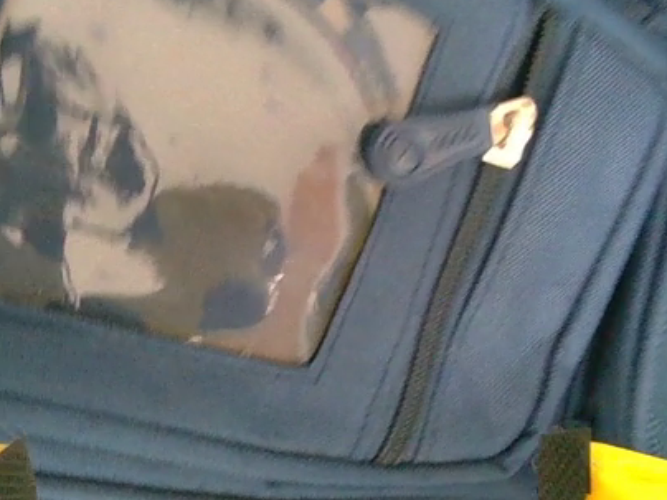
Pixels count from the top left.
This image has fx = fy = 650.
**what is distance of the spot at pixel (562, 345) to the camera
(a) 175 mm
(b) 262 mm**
a

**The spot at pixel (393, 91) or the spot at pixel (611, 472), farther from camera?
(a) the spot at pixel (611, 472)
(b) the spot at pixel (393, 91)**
b

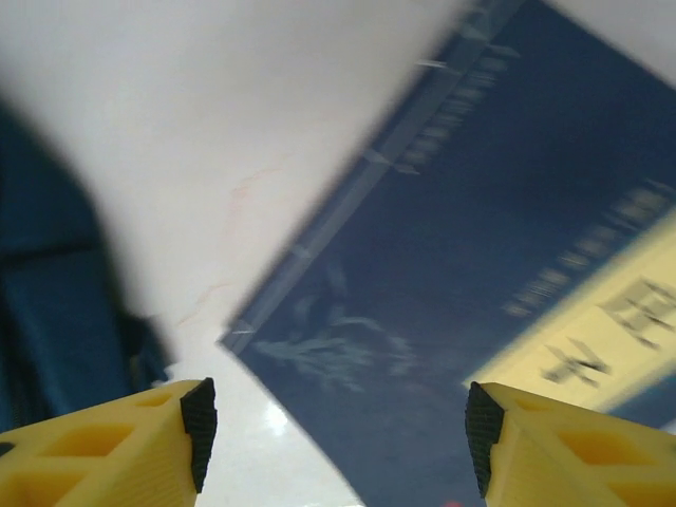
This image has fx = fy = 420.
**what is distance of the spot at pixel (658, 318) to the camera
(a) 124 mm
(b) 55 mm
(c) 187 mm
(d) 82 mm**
a

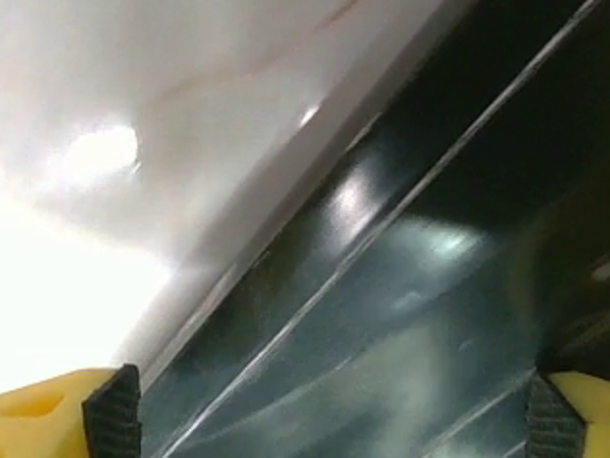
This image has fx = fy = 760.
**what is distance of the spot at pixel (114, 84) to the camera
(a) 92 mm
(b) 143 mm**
a

